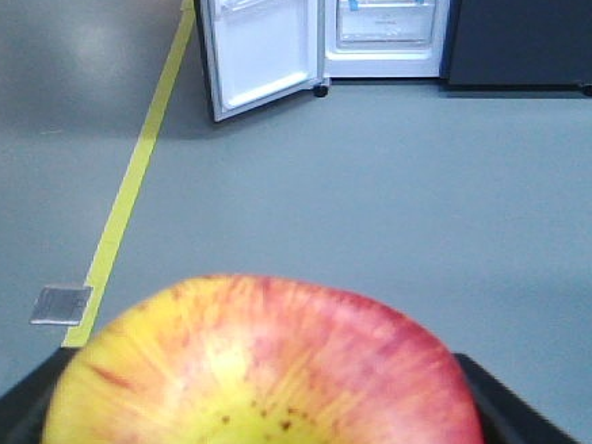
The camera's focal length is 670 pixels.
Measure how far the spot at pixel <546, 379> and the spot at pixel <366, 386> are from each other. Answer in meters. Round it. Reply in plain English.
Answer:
About 1.4 m apart.
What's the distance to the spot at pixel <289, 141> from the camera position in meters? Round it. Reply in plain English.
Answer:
About 2.0 m from the camera.
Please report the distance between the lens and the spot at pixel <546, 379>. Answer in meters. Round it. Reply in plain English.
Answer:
1.4 m from the camera.
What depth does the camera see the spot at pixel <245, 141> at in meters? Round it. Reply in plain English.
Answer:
Depth: 2.0 m.
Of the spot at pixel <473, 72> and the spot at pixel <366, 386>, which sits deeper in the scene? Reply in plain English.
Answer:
The more distant is the spot at pixel <473, 72>.
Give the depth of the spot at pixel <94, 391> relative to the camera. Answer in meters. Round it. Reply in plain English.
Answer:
It's 0.1 m away.
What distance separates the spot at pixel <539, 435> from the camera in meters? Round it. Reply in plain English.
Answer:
I'd say 0.1 m.
